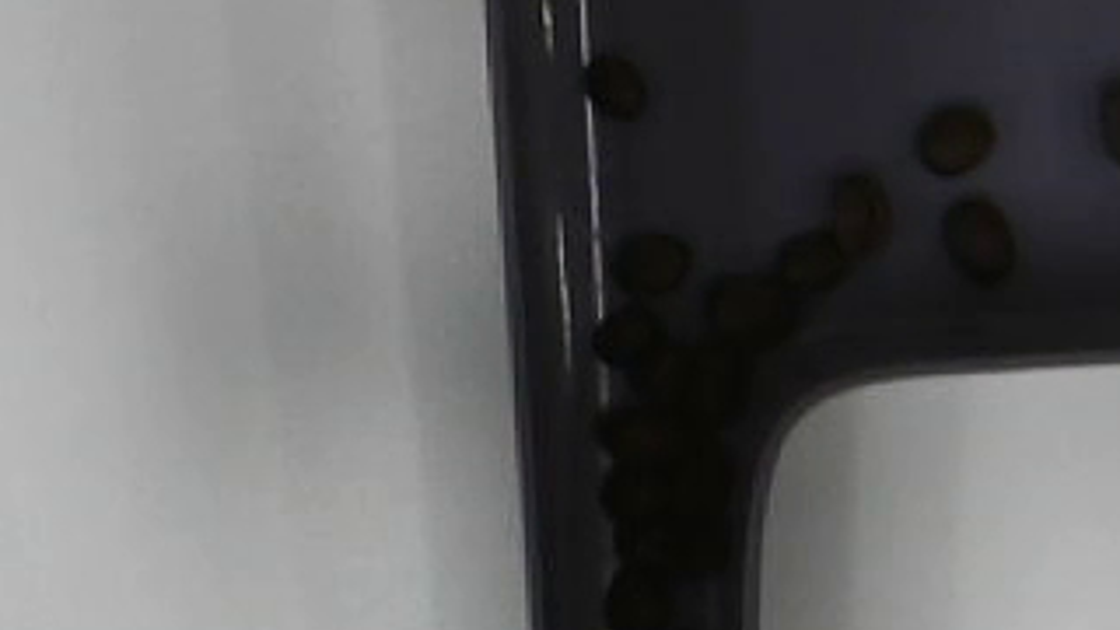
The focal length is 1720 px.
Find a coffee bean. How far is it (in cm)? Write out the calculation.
Location: (974, 232)
Edges: (965, 200), (993, 283)
Size in pixels = sqrt((993 - 965)^2 + (283 - 200)^2) = 88 px
True size: about 1.1 cm
Distance from the camera = focal length * true size / size in pixels = 1720 * 1.1 / 88 = 21.5 cm
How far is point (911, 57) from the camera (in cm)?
21.5
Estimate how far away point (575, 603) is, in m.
0.233
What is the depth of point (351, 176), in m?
0.217
